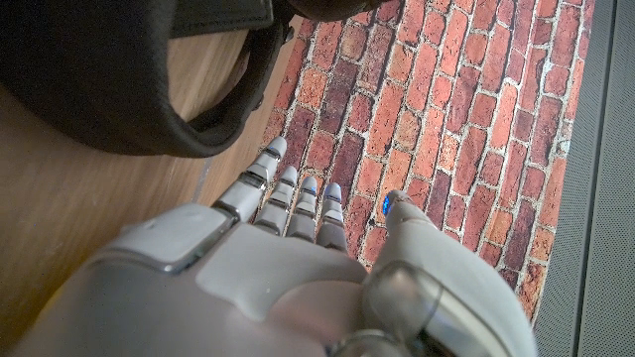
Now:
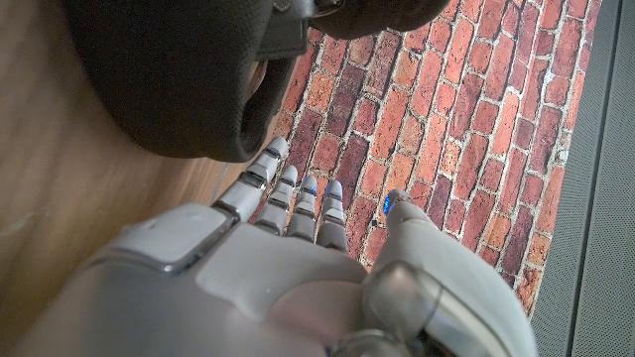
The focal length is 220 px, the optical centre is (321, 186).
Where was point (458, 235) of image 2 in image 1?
[459, 232]
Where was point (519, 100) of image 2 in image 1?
[517, 91]
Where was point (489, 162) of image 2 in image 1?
[488, 155]
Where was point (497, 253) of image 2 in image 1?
[499, 249]
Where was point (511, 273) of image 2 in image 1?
[514, 269]
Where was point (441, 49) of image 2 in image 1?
[435, 41]
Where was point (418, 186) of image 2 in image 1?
[416, 183]
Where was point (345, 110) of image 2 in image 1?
[339, 106]
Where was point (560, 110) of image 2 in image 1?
[560, 100]
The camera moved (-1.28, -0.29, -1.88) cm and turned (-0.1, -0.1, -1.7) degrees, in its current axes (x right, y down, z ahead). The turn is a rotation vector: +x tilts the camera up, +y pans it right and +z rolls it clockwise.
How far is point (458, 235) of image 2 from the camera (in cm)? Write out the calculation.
Same point in image 1: (459, 232)
Lens distortion: small
Corrected for the turn = (459, 232) rotated by (0.1, 0.1, 1.7) degrees = (458, 236)
Disparity in y = 236 - 235 = 1 px, too small to triangulate
Estimated depth ≈ 64.9 cm
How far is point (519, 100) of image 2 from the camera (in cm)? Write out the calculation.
Same point in image 1: (517, 91)
Lens distortion: small, but non-square pixels can throw off triangulation
Estimated depth ≈ 67.5 cm
